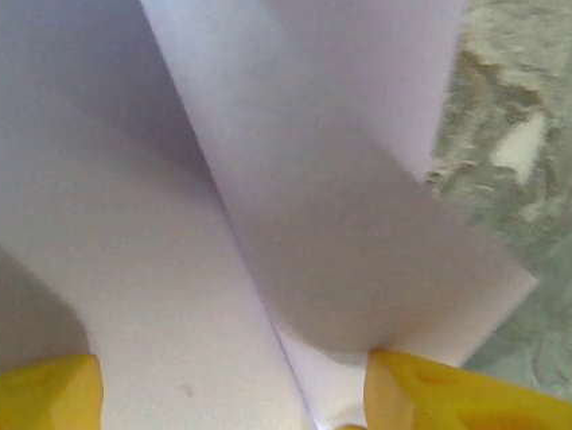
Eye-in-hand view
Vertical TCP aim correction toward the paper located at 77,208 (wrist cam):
Up.
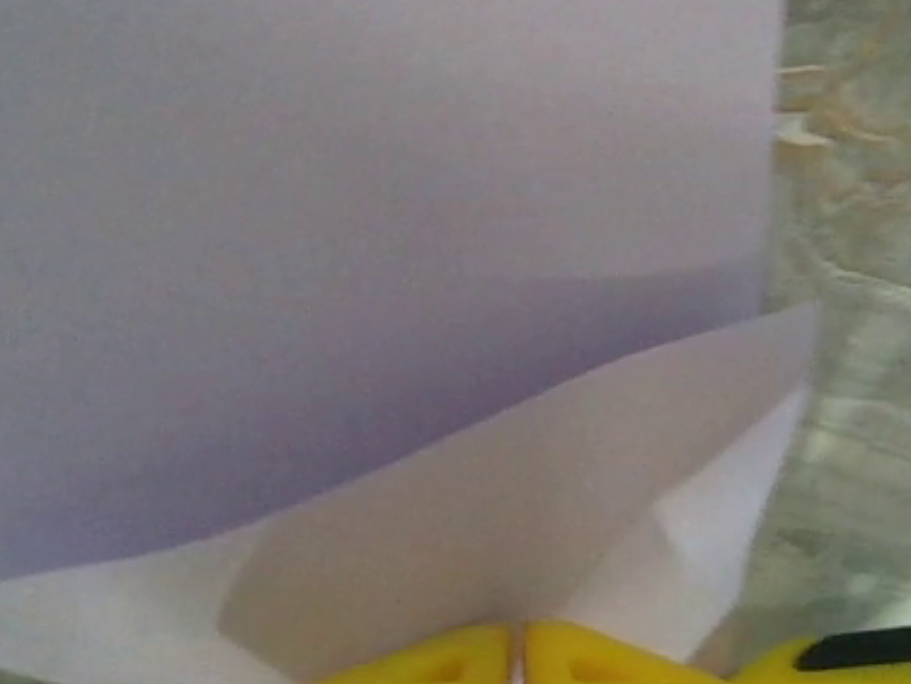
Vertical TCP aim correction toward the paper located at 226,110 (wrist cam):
Up.
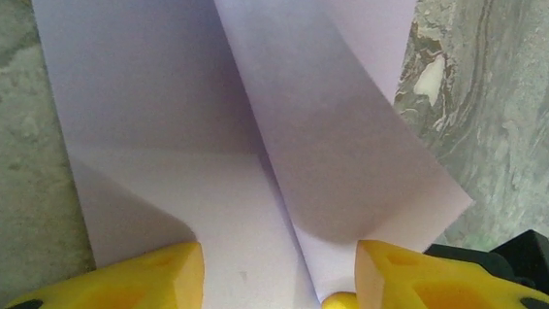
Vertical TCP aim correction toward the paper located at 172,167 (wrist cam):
Up.
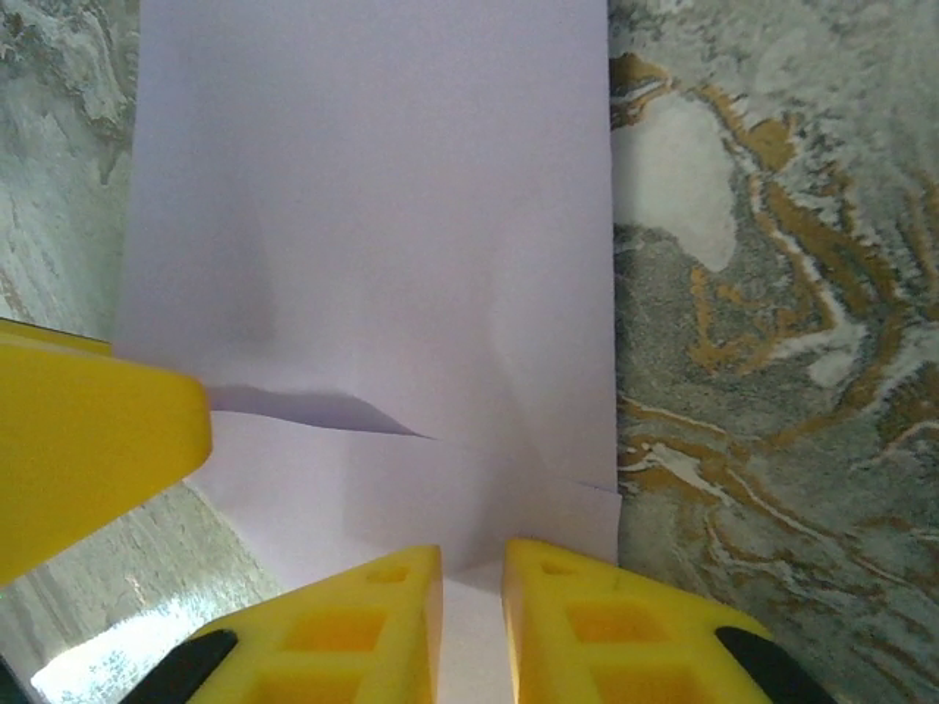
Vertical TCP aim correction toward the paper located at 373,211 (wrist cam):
Up.
